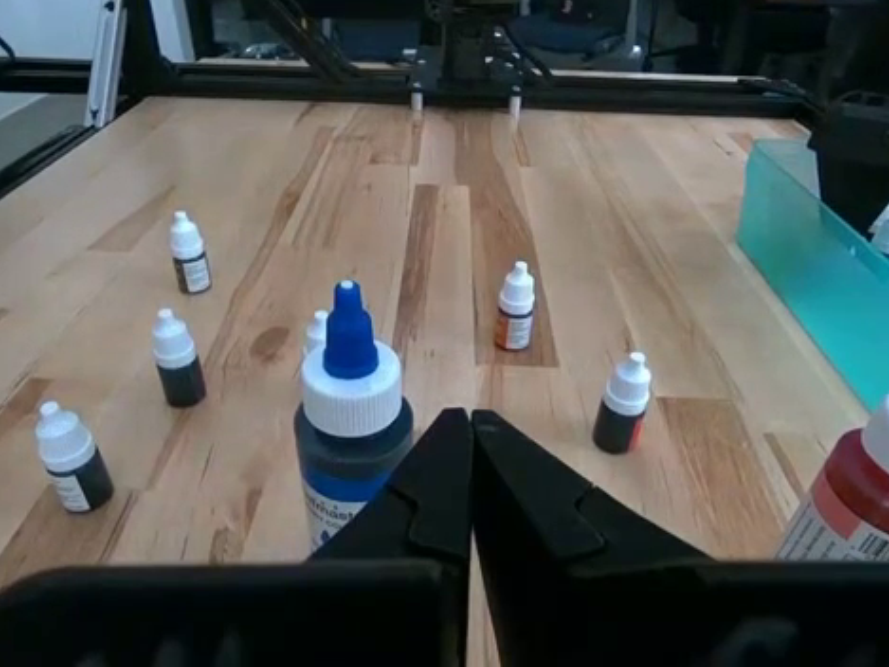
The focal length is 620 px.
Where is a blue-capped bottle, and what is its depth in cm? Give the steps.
Pixel: (353, 414)
Endpoints: (294, 420), (406, 402)
Span in the image = √((406 − 294)² + (420 − 402)²) = 113 px
Physical span ≈ 3.2 cm
Distance = focal length × physical span / span in the image = 620 × 3.2 / 113 = 17.6 cm
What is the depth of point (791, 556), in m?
0.19
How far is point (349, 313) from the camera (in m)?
0.16
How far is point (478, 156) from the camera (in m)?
0.56
